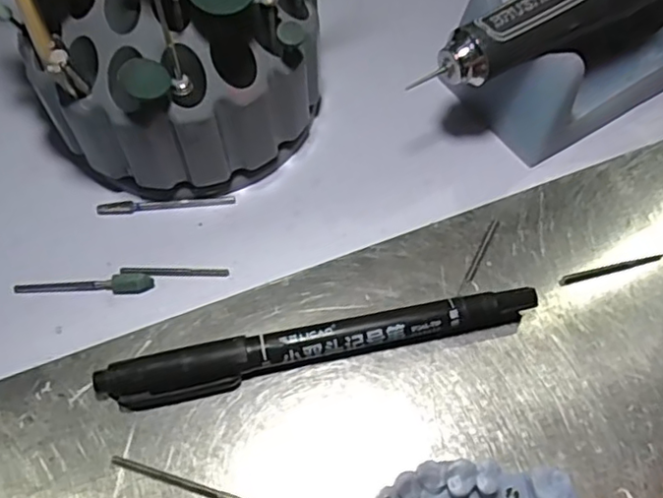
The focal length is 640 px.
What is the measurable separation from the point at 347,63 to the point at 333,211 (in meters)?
0.079

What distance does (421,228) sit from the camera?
229 mm

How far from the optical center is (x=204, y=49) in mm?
196

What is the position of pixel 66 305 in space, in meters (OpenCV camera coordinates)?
(-0.090, 0.019, 0.215)

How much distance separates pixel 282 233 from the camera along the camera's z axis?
0.751 feet

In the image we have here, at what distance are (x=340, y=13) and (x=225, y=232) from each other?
0.129 meters

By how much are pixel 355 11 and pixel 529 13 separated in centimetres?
10.6

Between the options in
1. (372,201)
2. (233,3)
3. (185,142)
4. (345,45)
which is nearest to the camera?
(233,3)

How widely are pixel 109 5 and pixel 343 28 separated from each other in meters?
0.125

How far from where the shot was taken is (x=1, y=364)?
0.203 metres

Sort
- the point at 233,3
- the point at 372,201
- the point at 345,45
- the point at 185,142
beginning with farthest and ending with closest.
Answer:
the point at 345,45 → the point at 372,201 → the point at 185,142 → the point at 233,3

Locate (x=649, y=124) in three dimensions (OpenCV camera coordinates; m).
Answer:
(0.127, -0.050, 0.254)

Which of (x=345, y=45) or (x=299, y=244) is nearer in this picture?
(x=299, y=244)

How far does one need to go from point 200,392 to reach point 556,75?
15.9 cm

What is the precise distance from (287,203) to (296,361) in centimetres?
6.7

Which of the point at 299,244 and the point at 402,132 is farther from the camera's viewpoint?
the point at 402,132

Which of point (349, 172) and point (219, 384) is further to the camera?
point (349, 172)

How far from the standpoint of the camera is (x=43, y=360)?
0.204m

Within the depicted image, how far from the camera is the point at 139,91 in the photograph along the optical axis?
0.186 meters

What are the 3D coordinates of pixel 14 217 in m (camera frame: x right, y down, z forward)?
(-0.118, -0.012, 0.236)

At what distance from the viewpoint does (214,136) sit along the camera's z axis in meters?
0.210

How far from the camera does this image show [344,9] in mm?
296

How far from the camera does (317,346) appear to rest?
19.4cm
